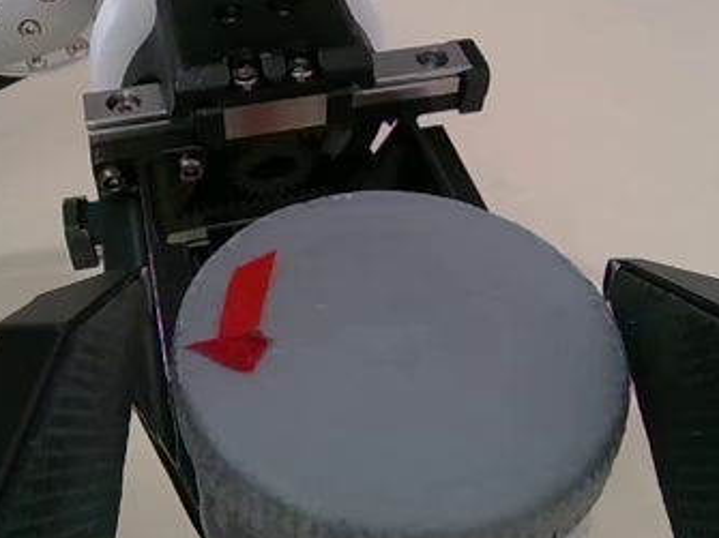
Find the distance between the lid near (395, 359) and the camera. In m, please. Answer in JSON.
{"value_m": 0.090}
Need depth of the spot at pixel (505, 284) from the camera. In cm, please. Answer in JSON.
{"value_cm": 10.1}
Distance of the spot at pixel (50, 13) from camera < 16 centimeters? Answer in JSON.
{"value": false}
